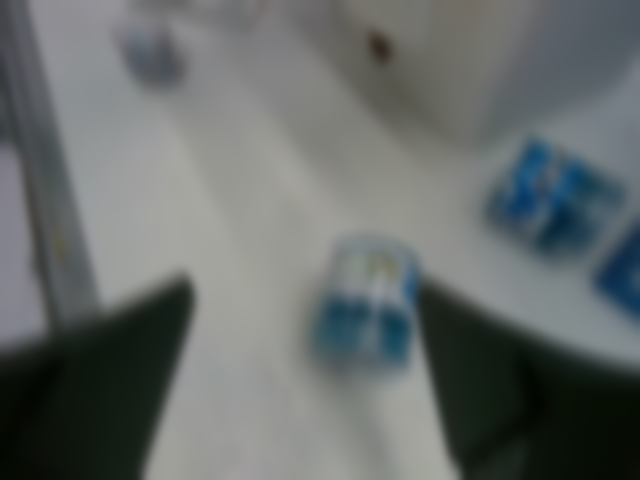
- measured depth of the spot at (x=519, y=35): 24.6 centimetres.
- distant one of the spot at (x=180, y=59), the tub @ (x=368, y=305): The spot at (x=180, y=59).
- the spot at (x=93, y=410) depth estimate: 8.6 centimetres.
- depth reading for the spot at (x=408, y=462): 25.0 centimetres.
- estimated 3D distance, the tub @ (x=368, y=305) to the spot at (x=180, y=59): 35.5 centimetres.
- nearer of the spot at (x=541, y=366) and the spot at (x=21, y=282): The spot at (x=541, y=366).
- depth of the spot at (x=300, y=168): 36.1 centimetres.
